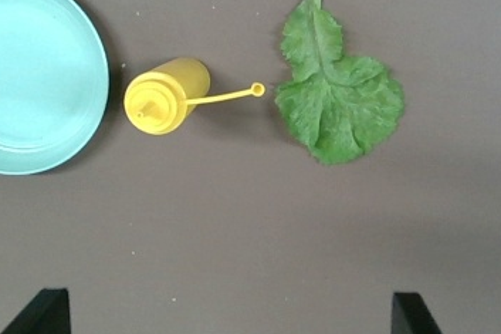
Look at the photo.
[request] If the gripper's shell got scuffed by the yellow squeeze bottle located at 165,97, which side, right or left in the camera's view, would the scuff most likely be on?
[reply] left
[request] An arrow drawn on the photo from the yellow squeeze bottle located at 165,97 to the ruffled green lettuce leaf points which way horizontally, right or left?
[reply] right
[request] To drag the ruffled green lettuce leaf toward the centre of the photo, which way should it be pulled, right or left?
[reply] left
